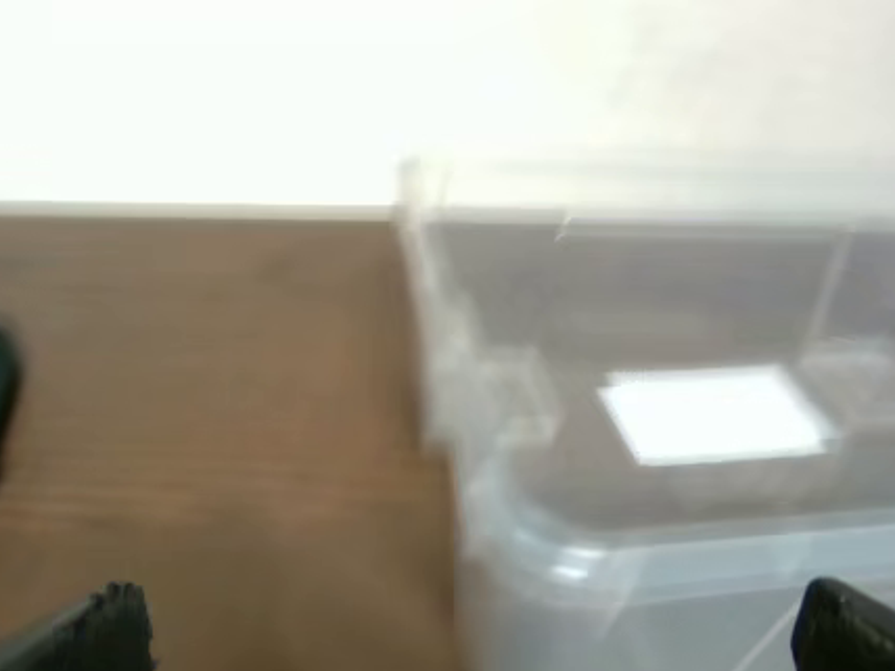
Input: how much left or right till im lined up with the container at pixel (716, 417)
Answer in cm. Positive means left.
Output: -15.4
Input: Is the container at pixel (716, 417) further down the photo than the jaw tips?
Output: no
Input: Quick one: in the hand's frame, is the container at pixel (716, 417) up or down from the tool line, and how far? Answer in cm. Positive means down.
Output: 12.8
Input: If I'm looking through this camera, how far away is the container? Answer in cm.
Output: 40.7
